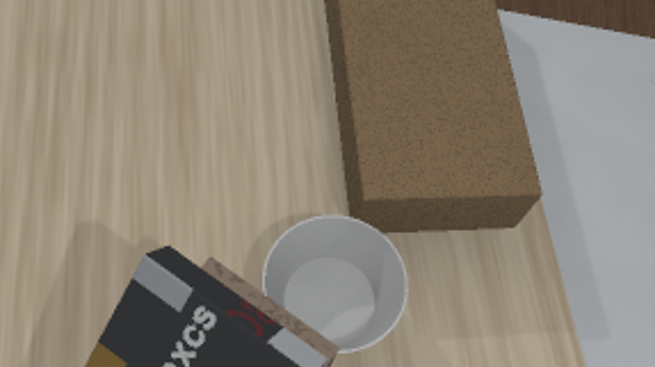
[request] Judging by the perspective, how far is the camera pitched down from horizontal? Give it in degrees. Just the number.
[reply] 61
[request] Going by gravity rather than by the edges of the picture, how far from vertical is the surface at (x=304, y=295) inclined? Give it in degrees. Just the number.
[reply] 90
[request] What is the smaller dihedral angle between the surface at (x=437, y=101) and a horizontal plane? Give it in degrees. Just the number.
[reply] 0
